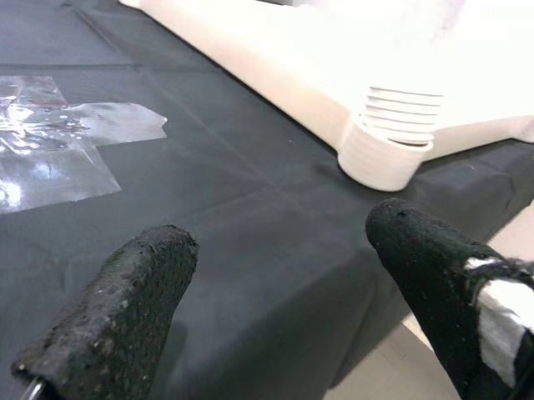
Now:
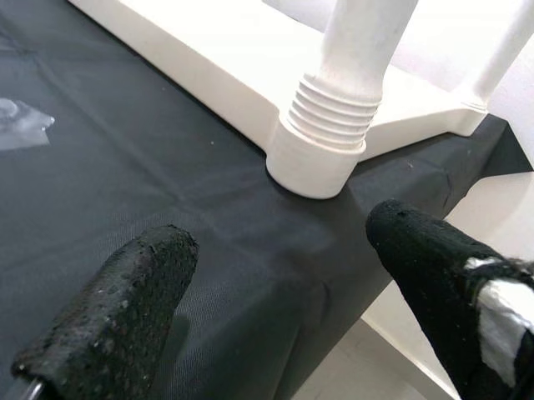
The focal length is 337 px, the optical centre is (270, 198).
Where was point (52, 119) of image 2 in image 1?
[165, 119]
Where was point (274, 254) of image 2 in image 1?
[351, 233]
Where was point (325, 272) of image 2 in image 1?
hidden
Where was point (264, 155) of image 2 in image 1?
[337, 154]
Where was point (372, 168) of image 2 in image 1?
[435, 168]
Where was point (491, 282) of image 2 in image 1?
on the gripper
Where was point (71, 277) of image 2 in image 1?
[198, 235]
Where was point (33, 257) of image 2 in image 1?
[170, 218]
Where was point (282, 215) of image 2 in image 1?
[355, 203]
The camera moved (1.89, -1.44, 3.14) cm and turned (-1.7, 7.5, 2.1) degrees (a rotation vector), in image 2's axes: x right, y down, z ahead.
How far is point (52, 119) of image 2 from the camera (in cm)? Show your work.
Match in image 1: (165, 119)
Lens distortion: small
Corrected for the turn = (165, 119) rotated by (1.7, -7.5, -2.1) degrees = (110, 109)
Parallax in x = 110 - 52 = 58 px
Pixels from centre = 110 - 270 = -160 px
Depth = (focal length * move right - pixels from centre * move ahead) / parallax = (337 * 1.89 - (-160) * 3.14) / 58 = (636.93 - (-502.4)) / 58 = 1139.33 / 58 = 19.6 cm
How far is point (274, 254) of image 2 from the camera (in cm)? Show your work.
Match in image 1: (351, 233)
Lens distortion: small
Corrected for the turn = (351, 233) rotated by (1.7, -7.5, -2.1) degrees = (306, 220)
Parallax in y = 220 - 254 = -34 px
Pixels from centre = 220 - 198 = 22 px
Depth = (focal length * move down - pixels from centre * move ahead) / parallax = (337 * (-1.44) - 22 * 3.14) / (-34) = (-485.28 - 69.08) / (-34) = -554.36 / (-34) = 16.3 cm
